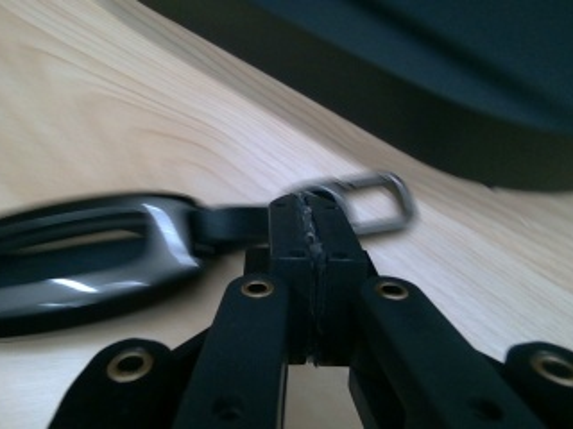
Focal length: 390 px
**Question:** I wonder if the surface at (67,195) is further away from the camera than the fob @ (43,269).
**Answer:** yes

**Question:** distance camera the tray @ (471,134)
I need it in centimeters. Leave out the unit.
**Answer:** 11.7

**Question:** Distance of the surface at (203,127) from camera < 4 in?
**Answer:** no

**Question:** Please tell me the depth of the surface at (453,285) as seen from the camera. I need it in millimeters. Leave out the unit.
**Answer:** 117

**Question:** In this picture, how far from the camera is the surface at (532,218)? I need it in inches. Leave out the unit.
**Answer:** 5.0

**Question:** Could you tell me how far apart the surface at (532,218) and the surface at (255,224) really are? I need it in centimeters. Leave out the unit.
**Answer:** 9.3

